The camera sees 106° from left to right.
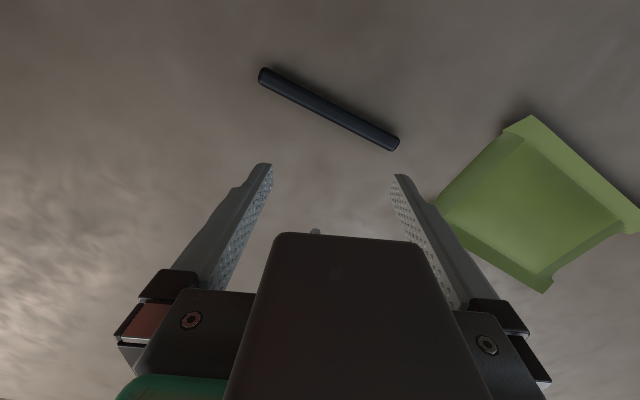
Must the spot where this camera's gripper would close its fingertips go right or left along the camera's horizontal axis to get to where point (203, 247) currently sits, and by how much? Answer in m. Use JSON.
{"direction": "left", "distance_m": 0.051}

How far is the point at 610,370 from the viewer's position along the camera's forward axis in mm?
347

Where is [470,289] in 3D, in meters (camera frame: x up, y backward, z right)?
(-0.030, -0.081, 0.050)

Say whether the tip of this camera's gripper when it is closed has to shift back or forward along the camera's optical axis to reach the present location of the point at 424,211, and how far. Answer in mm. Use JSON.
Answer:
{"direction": "back", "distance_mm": 45}

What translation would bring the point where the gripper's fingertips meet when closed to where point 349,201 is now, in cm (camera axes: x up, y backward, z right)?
(-1.5, -4.7, 1.8)

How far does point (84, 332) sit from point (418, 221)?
0.439m

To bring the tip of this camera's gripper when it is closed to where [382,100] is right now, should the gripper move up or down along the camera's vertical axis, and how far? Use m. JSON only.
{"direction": "up", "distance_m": 0.057}

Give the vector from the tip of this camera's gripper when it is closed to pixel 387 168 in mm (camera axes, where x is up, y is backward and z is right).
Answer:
(12, -31, 47)

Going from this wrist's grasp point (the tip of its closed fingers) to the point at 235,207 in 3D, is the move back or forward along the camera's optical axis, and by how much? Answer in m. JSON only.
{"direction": "back", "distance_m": 0.055}

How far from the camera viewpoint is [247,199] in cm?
12.2

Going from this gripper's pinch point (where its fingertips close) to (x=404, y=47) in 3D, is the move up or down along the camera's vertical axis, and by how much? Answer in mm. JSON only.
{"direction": "up", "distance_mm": 84}

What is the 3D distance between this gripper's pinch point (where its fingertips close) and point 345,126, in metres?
0.040

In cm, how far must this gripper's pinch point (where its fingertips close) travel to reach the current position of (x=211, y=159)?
10.2

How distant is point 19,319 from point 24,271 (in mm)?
102

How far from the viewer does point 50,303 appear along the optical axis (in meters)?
0.289

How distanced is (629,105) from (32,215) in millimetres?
497

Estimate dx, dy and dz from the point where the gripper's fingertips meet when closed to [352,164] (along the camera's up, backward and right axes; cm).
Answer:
(1.5, -3.0, 1.8)

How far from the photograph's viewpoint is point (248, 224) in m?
0.118

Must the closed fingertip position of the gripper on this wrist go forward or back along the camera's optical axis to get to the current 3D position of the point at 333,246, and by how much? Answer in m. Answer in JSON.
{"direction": "back", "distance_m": 0.120}

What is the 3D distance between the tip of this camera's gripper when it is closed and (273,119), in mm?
64
